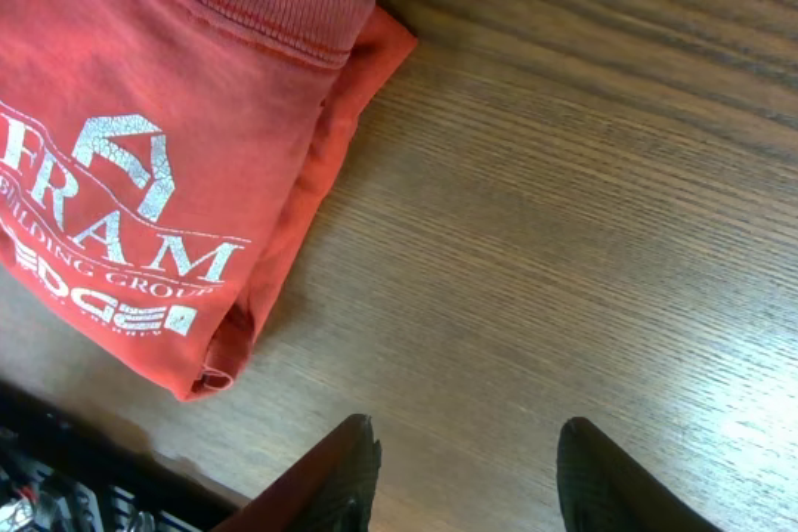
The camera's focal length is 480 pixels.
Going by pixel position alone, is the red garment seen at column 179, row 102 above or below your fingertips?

Above

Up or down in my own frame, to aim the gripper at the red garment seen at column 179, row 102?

Up

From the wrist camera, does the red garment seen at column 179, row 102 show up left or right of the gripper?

Left

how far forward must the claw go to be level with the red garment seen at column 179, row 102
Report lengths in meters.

0.080 meters

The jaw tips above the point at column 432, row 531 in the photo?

Yes

